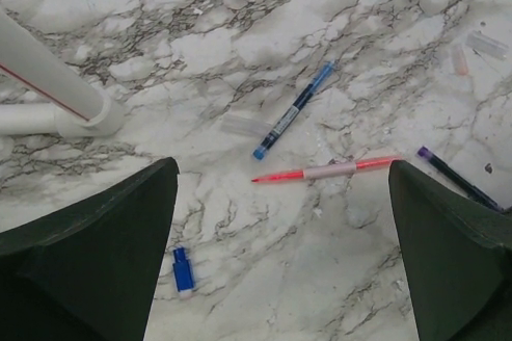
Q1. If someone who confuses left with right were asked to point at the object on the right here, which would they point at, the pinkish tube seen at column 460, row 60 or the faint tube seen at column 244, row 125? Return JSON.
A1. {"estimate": "the faint tube"}

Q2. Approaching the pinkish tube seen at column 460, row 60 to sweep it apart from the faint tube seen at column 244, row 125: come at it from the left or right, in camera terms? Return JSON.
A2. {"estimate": "left"}

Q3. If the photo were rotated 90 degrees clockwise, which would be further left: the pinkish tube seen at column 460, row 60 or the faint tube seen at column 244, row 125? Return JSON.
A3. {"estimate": "the faint tube"}

